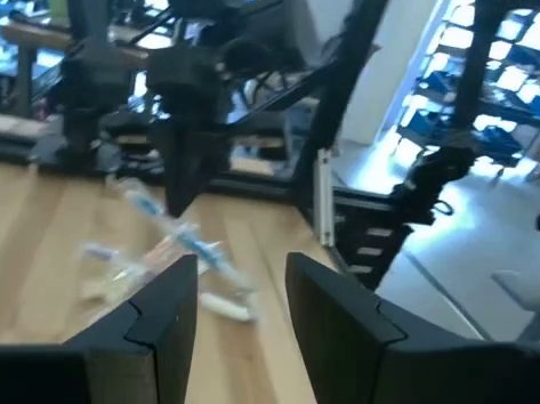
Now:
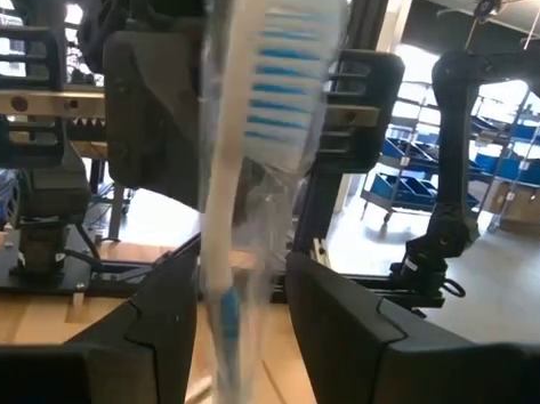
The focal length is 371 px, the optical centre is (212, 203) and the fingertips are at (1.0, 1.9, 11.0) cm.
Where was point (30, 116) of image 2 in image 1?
[85, 11]
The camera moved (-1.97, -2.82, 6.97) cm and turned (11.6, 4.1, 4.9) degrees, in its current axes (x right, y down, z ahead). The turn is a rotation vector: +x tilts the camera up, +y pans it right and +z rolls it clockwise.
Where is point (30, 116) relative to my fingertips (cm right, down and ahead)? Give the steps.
In image 1: (85, 11)
Lens distortion: small
Corrected for the turn = (85, 11) rotated by (-11.6, -4.1, -4.9) degrees = (53, 106)
Shift in x = 53 - 30 = 23 px
Pixels from centre = 53 - 212 = -159 px
Depth = (focal length × move right - pixels from centre × move ahead) / shift = (371 × (-1.97) - (-159) × 6.97) / 23 = (-730.87 - (-1108.23)) / 23 = 377.36 / 23 = 16.4 cm
Right of the camera = (x - centre x) × depth / focal length = (30 - 212) × 16.4 / 371 = -8.0 cm
Down from the camera = (y - centre y) × depth / focal length = (116 - 203) × 16.4 / 371 = -3.8 cm
Offset = (right, down, depth) - fingertips = (-8.0, -3.8, 16.4) - (1.0, 1.9, 11.0) = (-9.0, -5.7, 5.4) cm
Between the fingers? no
